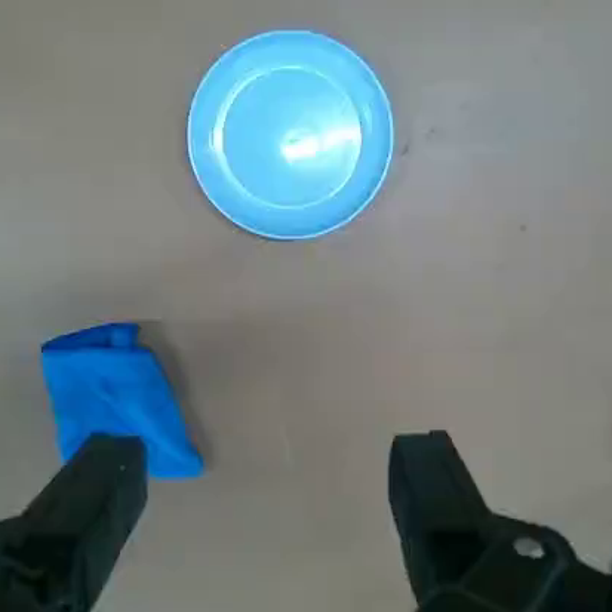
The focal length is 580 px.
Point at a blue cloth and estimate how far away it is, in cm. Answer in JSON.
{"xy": [111, 399], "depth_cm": 57.2}
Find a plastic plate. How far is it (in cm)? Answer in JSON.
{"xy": [292, 134], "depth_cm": 56.6}
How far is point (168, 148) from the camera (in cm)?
57.5
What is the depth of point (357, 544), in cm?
62.8
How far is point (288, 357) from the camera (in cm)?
60.1
